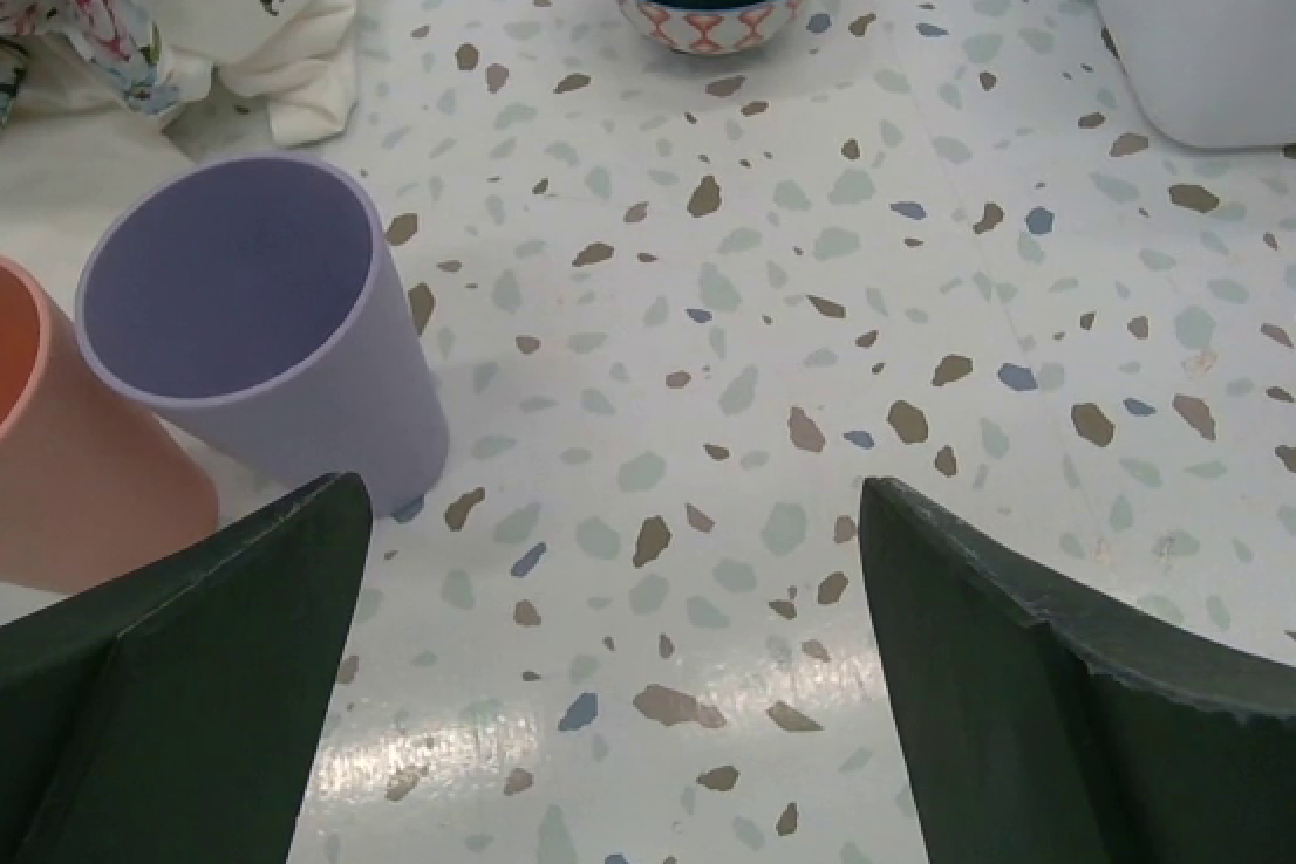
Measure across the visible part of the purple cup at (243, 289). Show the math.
Actual size ≈ 11.4 cm
Edges: (120, 219), (437, 401)
Size in pixels = sqrt((437 - 120)^2 + (401 - 219)^2) = 366 px
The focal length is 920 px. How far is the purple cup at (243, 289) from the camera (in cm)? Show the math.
Depth = focal length * actual size / size in pixels = 920 * 11.4 / 366 = 28.7 cm
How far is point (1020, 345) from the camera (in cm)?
37.2
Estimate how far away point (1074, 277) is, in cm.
38.7
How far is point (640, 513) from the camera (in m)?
0.345
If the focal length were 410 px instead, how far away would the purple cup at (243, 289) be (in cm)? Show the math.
Depth = focal length * actual size / size in pixels = 410 * 11.4 / 366 = 12.8 cm
